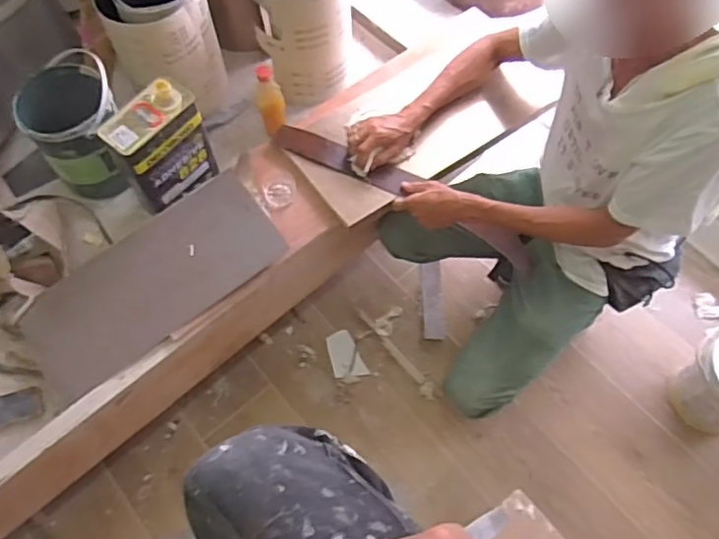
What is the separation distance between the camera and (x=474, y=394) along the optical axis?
1221mm

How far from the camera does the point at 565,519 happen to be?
1286 mm

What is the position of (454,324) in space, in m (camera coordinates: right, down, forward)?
(0.220, 0.126, 1.473)

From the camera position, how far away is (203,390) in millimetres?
1380

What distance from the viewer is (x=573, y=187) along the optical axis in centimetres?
109.4

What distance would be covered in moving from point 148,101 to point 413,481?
90.6 centimetres

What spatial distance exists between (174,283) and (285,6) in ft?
1.74

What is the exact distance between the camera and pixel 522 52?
1117 millimetres

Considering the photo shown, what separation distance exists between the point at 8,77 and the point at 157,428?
79.2cm

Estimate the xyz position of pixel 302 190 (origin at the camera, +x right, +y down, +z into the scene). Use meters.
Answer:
(-0.108, -0.148, 1.151)

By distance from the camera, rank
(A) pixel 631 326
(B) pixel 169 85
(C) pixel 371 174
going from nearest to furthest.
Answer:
(B) pixel 169 85 → (C) pixel 371 174 → (A) pixel 631 326

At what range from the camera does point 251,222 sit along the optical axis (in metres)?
1.13

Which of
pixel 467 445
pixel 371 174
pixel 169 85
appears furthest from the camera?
pixel 467 445

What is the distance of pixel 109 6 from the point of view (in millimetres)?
1052

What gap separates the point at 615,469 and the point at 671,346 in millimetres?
320

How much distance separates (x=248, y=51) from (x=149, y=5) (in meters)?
0.28

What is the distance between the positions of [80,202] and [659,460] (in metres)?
1.32

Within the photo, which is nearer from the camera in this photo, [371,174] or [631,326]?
[371,174]

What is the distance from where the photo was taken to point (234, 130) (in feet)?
4.21

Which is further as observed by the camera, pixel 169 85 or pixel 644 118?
pixel 169 85

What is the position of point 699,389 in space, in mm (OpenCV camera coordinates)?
(692, 243, 1309)

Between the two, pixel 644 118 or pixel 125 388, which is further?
pixel 125 388

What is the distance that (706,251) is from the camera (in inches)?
58.75
